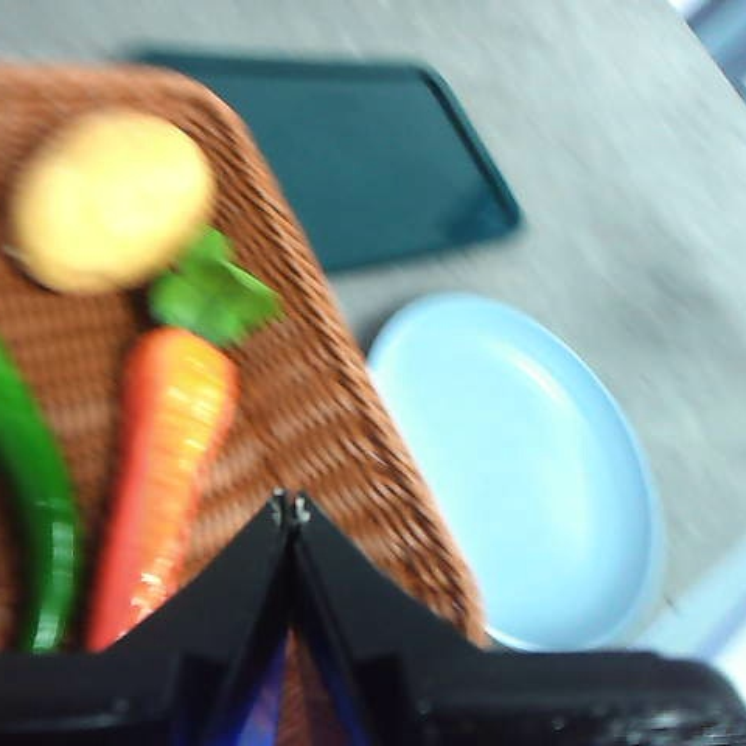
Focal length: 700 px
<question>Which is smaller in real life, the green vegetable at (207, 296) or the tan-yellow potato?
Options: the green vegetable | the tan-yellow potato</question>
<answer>the green vegetable</answer>
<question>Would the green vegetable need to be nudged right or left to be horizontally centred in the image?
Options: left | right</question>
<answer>right</answer>
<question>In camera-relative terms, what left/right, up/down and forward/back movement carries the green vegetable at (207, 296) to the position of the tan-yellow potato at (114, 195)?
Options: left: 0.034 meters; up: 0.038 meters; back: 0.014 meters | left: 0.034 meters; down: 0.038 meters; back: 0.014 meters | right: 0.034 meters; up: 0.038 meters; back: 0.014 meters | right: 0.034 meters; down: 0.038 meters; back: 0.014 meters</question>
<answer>left: 0.034 meters; up: 0.038 meters; back: 0.014 meters</answer>
